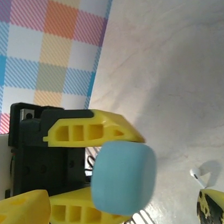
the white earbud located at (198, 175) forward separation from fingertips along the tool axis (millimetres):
180
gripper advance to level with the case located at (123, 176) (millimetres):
25
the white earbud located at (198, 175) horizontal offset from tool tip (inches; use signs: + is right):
4
